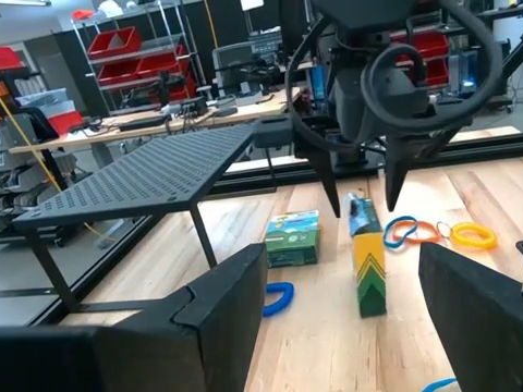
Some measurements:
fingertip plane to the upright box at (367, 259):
19 cm.
